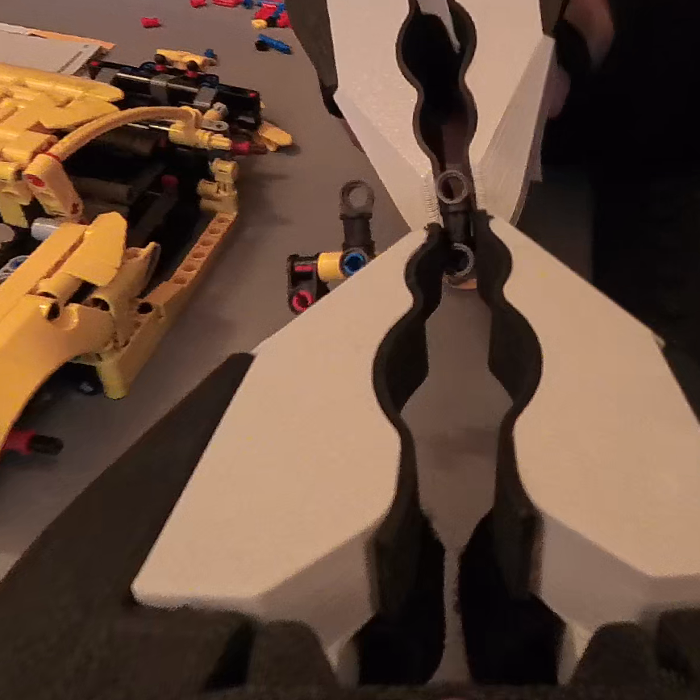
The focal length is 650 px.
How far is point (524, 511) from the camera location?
0.235ft

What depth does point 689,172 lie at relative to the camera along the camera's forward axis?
1.003 ft

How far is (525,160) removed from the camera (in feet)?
0.506

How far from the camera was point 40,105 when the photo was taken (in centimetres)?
22.8

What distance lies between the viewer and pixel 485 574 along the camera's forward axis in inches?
7.45

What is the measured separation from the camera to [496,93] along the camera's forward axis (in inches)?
6.10

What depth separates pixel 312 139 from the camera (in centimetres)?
34.7

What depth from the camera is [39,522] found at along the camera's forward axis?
207 millimetres

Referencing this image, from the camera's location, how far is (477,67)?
0.160 metres
